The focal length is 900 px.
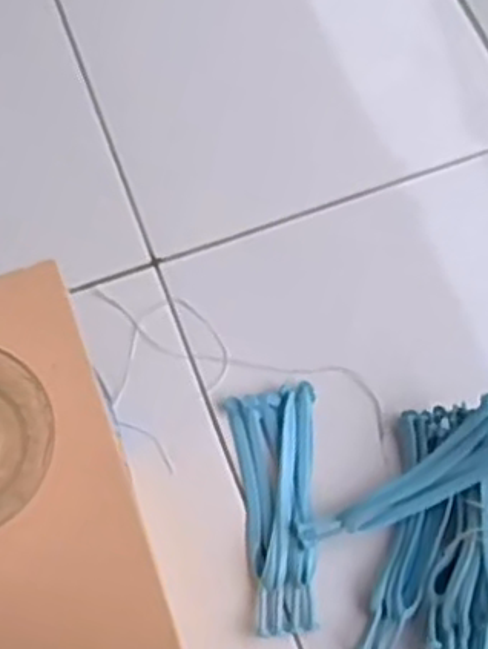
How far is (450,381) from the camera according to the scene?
30.99 inches

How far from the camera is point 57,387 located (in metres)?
0.527

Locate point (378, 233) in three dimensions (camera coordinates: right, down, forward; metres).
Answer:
(0.127, -0.085, 0.854)

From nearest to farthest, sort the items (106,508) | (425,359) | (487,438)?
1. (106,508)
2. (487,438)
3. (425,359)

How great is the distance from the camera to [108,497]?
51.0 cm

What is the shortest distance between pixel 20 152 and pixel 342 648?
61.2 centimetres

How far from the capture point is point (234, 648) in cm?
70.4

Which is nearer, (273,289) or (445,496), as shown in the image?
(445,496)

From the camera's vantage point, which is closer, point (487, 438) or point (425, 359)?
point (487, 438)

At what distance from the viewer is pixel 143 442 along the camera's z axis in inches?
30.37

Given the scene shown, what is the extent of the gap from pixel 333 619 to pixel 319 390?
0.629 feet

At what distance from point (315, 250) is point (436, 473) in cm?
24.1

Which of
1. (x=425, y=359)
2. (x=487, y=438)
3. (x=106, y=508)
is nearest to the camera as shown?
(x=106, y=508)

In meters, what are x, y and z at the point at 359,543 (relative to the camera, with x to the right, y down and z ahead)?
(0.093, 0.177, 0.727)

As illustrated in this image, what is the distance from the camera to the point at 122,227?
1.008m

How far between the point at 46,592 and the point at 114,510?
0.056 metres

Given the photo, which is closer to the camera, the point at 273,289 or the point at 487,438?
the point at 487,438

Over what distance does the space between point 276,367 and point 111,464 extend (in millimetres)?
305

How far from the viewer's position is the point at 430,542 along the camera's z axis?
71.7cm

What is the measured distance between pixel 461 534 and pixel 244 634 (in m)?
0.187

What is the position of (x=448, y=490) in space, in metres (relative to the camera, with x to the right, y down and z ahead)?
(0.164, 0.133, 0.723)

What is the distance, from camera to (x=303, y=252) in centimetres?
84.9

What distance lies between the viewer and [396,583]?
71.2 centimetres
